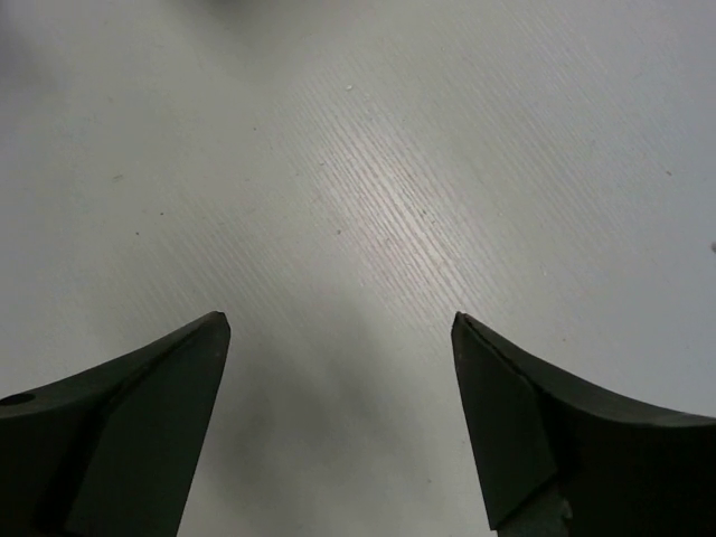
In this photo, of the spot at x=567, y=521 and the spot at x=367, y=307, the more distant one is the spot at x=367, y=307.
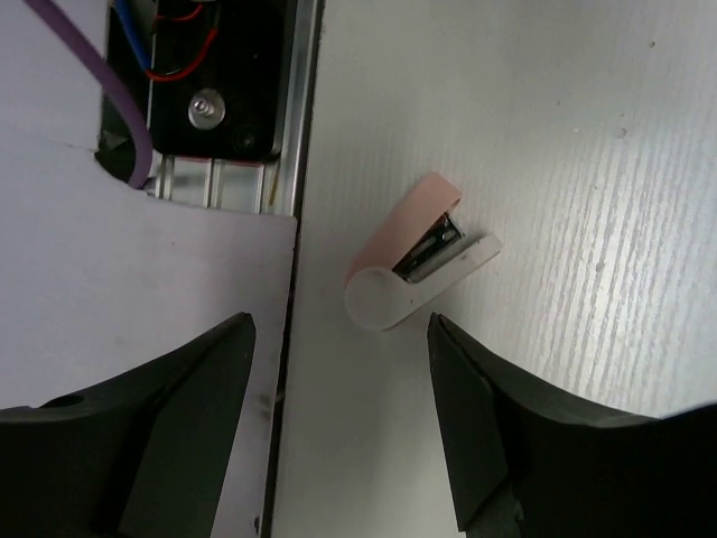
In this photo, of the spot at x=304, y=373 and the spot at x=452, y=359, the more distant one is the spot at x=304, y=373.
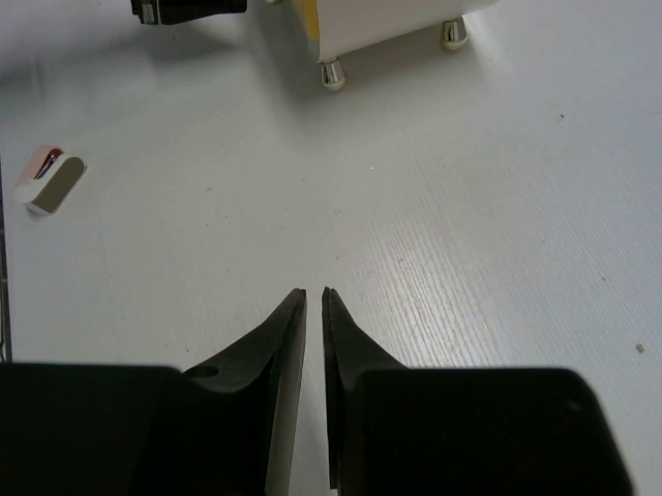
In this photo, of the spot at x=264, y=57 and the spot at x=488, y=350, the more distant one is the spot at x=264, y=57.
